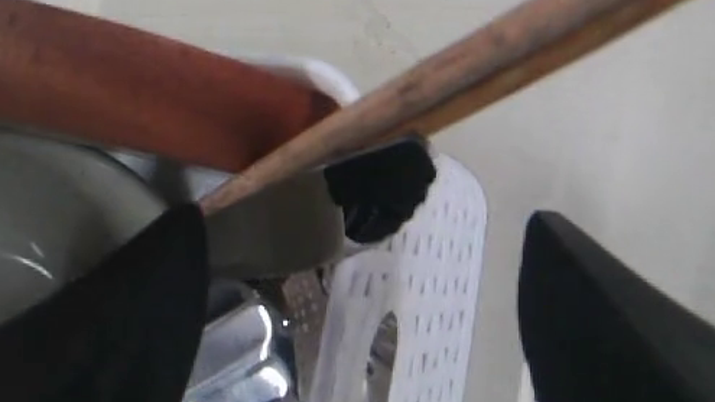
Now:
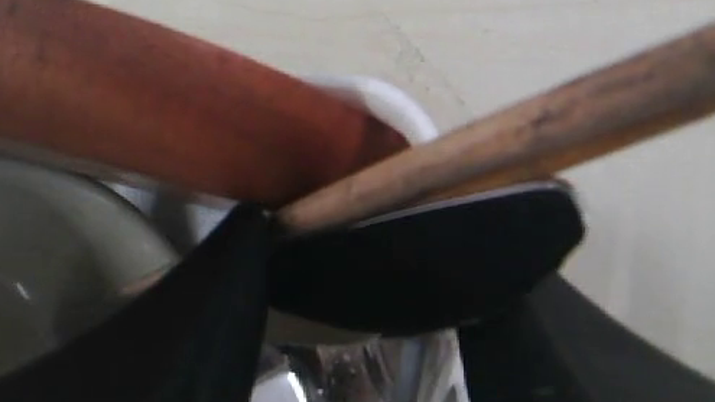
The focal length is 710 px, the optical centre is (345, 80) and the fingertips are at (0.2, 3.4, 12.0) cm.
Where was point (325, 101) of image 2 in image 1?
[274, 82]
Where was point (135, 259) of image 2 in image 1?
[133, 219]
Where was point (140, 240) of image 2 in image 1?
[139, 202]
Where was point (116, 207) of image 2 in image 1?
[118, 173]
